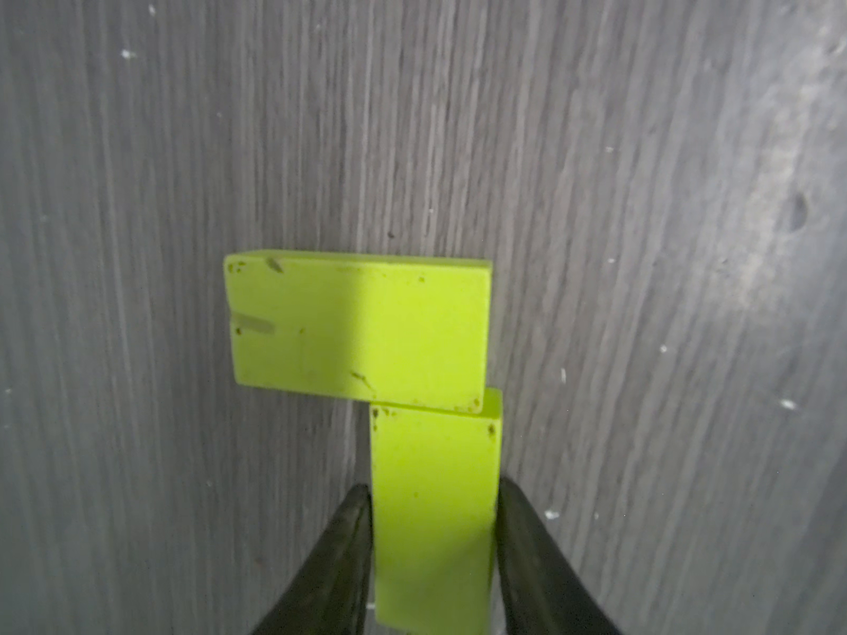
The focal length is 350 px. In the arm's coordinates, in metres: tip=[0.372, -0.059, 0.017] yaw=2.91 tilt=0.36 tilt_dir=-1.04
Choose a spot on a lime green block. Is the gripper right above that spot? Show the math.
Lime green block: at (433, 451)
Where the gripper would land: (429, 506)
Gap right in the picture: about 0.005 m
Gap up in the picture: about 0.023 m
Picture right, in the arm's axes = (cos(yaw), sin(yaw)) = (cos(2.91), sin(2.91)) = (-0.973, 0.230)
Picture up, in the arm's axes = (-sin(yaw), cos(yaw)) = (-0.230, -0.973)
Move = gap right * picture right + gap up * picture up = 0.005 * (-0.973, 0.230) + 0.023 * (-0.230, -0.973) = (-0.010, -0.021) m
New position = tip + move = (0.372, -0.059) + (-0.010, -0.021) = (0.362, -0.080) m
Length of the move = sqrt((-0.010)^2 + (-0.021)^2) = 0.023 m
Lined up (within 0.02 m)? 0.023 >= 0.02, so no
